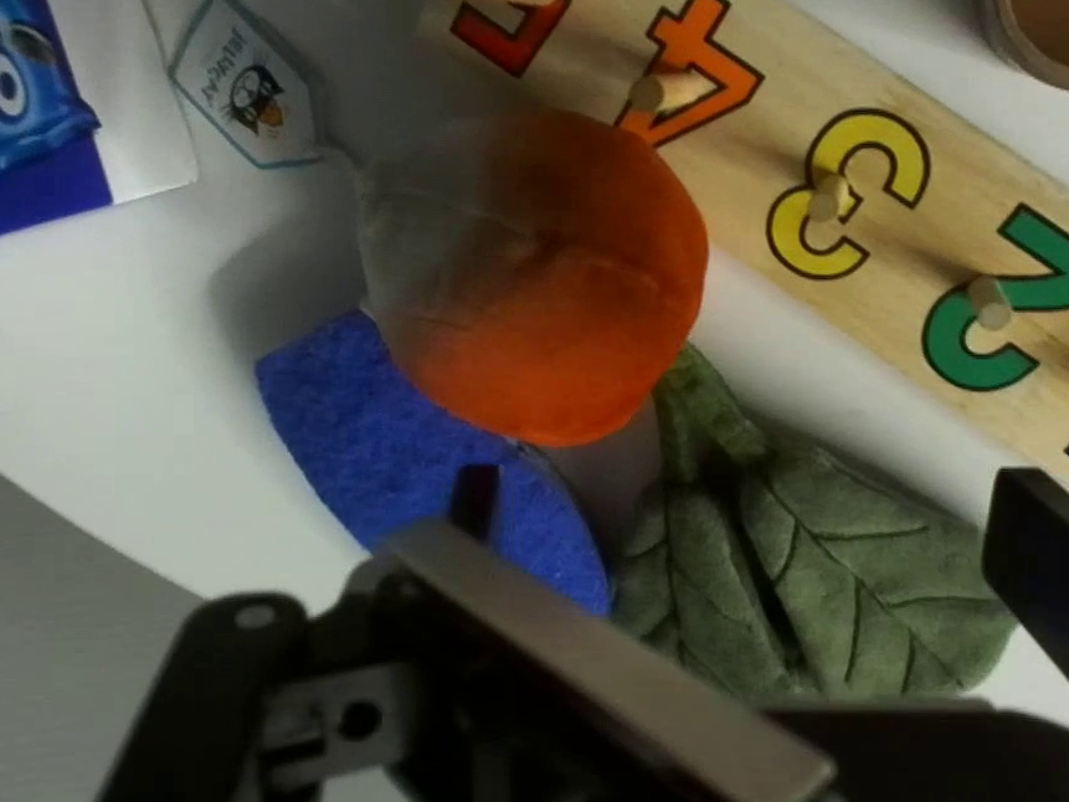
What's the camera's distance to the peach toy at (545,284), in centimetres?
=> 18.2 centimetres
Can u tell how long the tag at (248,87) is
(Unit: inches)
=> 2.0 inches
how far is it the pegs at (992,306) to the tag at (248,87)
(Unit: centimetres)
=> 20.1 centimetres
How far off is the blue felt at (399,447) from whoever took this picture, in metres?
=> 0.265 metres
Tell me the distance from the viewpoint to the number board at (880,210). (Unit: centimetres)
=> 21.1 centimetres
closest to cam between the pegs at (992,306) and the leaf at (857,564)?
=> the pegs
